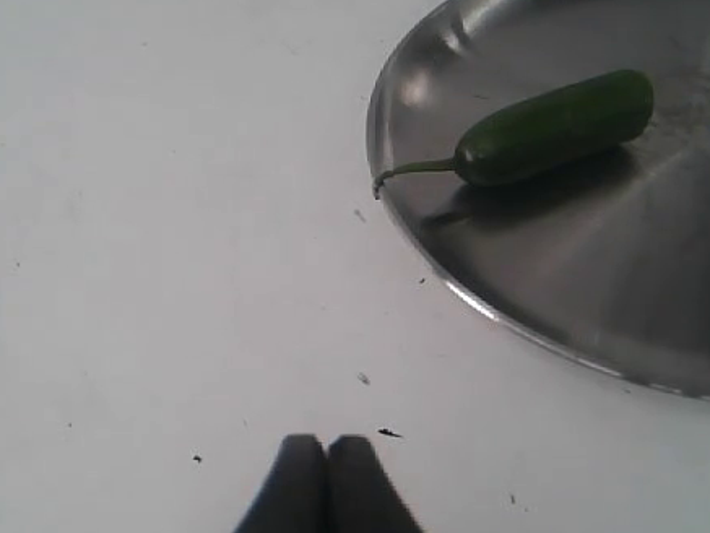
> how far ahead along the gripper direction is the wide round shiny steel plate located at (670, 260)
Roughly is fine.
16 cm ahead.
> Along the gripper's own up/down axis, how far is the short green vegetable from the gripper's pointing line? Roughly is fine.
Offset is 2 cm up.
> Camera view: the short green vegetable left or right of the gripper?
Right for the short green vegetable.
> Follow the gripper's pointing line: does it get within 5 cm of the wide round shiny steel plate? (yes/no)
no
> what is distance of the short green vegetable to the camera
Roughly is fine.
Depth: 29 cm.
